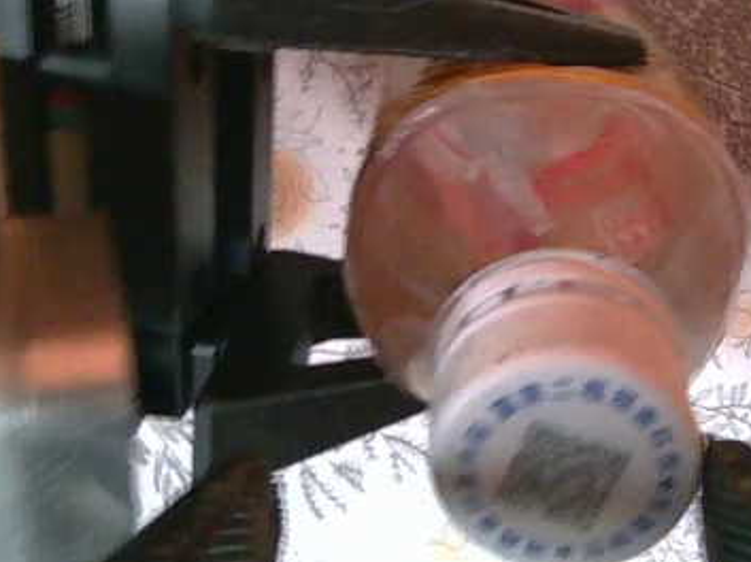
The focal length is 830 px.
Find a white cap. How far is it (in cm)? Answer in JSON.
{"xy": [564, 441], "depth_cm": 8.4}
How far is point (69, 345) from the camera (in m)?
0.074
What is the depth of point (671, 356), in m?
0.087
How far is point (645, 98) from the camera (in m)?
0.119
